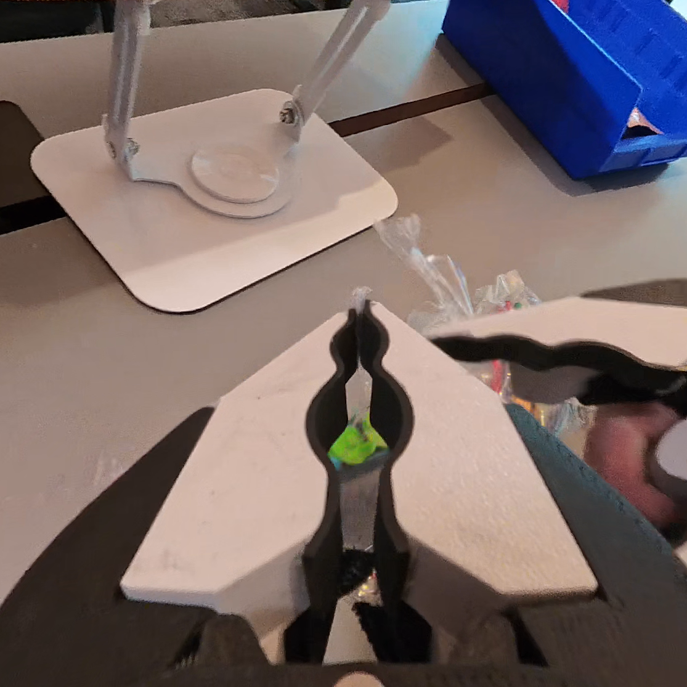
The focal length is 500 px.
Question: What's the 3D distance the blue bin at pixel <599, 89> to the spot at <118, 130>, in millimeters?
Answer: 406 mm.

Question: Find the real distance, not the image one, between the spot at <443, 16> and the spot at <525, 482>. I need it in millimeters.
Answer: 709 mm.

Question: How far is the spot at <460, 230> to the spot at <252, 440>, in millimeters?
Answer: 369 mm.

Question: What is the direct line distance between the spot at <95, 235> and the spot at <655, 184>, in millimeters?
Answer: 567 mm.

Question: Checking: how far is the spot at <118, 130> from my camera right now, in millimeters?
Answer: 312 mm.

